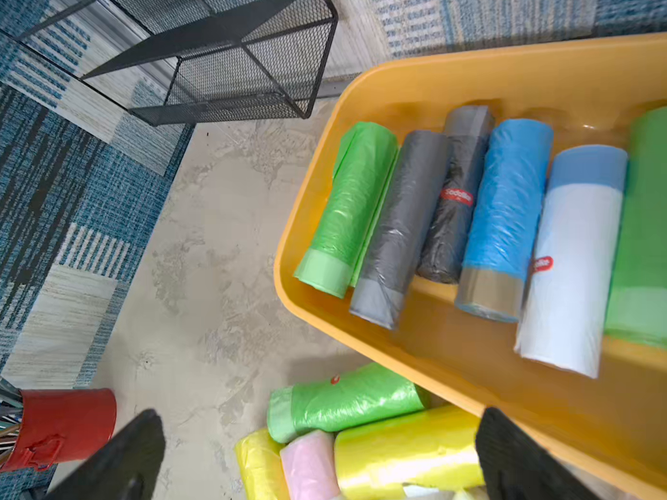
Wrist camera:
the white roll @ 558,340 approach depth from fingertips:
101 millimeters
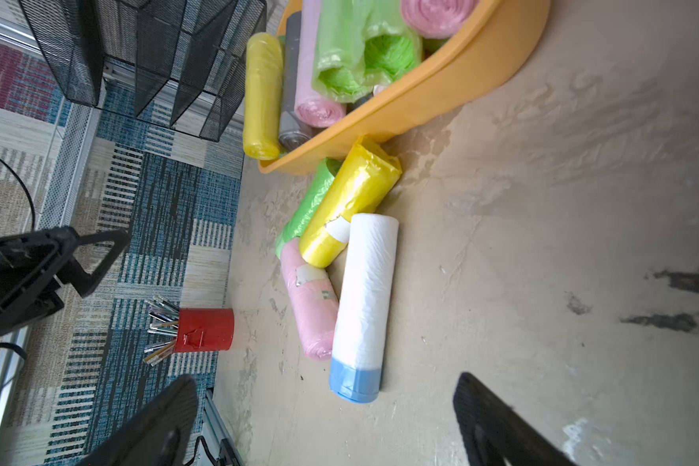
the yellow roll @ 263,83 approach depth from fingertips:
289 millimeters
